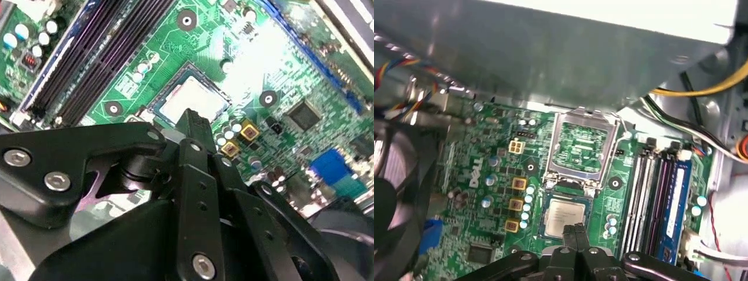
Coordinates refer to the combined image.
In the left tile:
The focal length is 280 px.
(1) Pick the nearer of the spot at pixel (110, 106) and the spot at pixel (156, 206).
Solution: Closer: the spot at pixel (156, 206)
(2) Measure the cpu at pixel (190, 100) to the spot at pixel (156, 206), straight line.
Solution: Around 11.6 centimetres, point to point.
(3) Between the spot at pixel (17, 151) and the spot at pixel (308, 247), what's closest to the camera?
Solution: The spot at pixel (17, 151) is closest.
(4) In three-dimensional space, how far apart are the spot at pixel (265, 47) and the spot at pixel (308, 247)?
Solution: Straight line: 12.2 centimetres.
